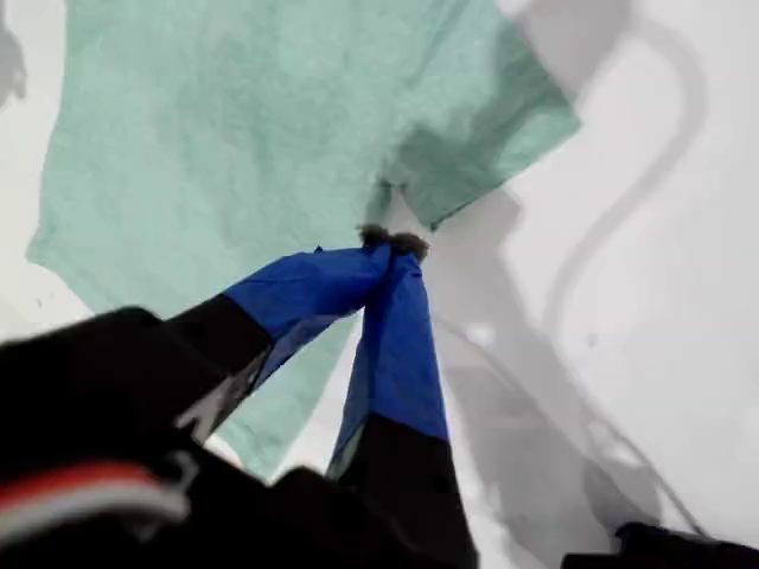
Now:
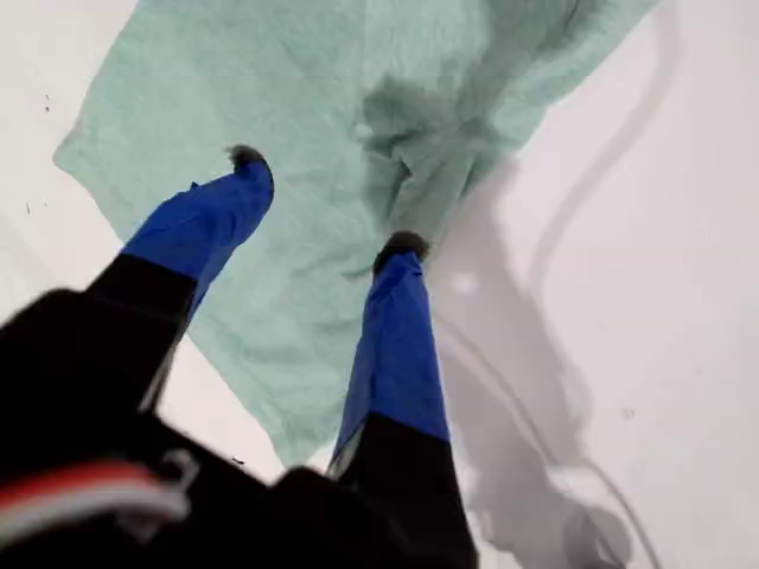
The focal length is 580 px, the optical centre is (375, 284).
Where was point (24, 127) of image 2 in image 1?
[19, 235]
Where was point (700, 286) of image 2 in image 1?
[612, 199]
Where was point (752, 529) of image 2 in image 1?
out of view
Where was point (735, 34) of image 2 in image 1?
out of view
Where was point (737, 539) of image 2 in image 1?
out of view
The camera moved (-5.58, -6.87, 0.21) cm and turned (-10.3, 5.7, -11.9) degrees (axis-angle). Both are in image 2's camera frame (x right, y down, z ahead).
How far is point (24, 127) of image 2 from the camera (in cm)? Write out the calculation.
Same point in image 1: (19, 235)
Lens distortion: small
Without the rotation = (19, 235) rotated by (10.3, -5.7, 11.9) degrees = (-53, 31)
Shift in y = 31 − 127 = -96 px
Pixels from centre = 31 − 284 = -253 px
Depth = (focal length × move down − pixels from centre × move ahead) ÷ shift = (580 × (-6.87) − (-253) × 0.21) ÷ (-96) = (-3984.6 − (-53.13)) ÷ (-96) = -3931.47 ÷ (-96) = 41.0 cm
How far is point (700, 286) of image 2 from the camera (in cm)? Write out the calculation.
Same point in image 1: (612, 199)
Lens distortion: small
Without the rotation = (612, 199) rotated by (10.3, -5.7, 11.9) degrees = (577, 140)
Shift in y = 140 − 286 = -146 px
Pixels from centre = 140 − 284 = -144 px
Depth = (focal length × move down − pixels from centre × move ahead) ÷ shift = (580 × (-6.87) − (-144) × 0.21) ÷ (-146) = (-3984.6 − (-30.24)) ÷ (-146) = -3954.36 ÷ (-146) = 27.1 cm
